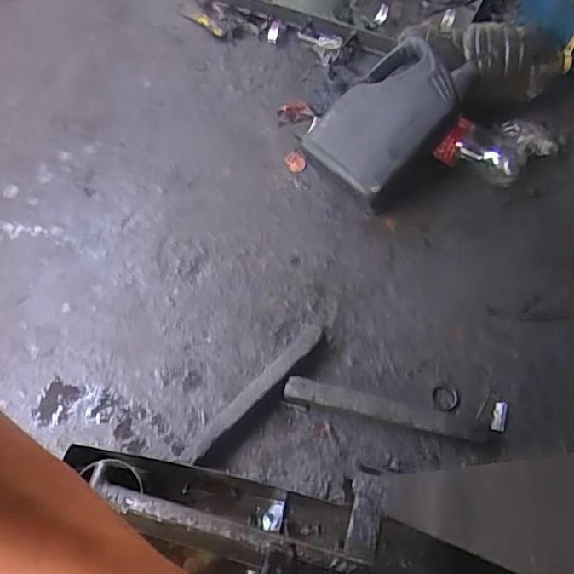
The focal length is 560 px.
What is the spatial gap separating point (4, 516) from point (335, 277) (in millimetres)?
910

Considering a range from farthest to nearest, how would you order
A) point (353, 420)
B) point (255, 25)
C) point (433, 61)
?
point (255, 25) → point (433, 61) → point (353, 420)

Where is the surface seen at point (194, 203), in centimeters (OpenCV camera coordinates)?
(-19.2, -17.3, 117.2)

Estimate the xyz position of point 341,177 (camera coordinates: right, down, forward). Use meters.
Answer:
(0.110, -0.220, 1.132)

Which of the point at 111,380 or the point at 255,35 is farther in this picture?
the point at 255,35

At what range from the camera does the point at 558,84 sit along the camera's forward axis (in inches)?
48.78

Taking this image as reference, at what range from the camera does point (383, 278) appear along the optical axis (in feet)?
3.538

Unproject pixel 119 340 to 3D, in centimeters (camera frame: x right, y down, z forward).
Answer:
(-30.6, 9.7, 103.1)

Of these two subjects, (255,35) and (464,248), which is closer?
(464,248)

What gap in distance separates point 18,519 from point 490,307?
94.8cm

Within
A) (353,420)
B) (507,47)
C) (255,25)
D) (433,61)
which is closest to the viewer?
(353,420)

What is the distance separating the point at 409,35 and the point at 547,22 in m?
0.296

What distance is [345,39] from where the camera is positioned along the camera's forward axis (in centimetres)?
130.0

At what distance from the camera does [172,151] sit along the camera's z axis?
4.183 feet

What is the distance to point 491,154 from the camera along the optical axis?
1.122 m

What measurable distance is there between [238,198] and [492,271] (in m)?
0.541

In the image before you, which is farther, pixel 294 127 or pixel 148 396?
pixel 294 127

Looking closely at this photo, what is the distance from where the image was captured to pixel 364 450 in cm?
92.2

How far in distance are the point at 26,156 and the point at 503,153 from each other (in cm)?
103.5

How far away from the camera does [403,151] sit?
3.645 feet

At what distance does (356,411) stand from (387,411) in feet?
0.164

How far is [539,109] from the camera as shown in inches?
48.18

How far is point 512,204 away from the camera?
3.769 ft
